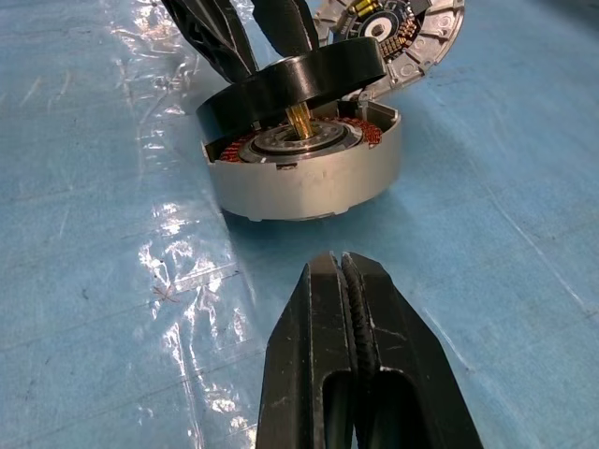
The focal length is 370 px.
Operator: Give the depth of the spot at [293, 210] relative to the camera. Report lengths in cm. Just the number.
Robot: 14.0
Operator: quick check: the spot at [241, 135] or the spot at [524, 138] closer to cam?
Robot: spot at [241, 135]
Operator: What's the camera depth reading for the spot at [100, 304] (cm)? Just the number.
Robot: 15.6
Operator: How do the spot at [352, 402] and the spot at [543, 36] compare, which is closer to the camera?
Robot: spot at [352, 402]
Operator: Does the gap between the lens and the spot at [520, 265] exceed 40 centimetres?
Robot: No.
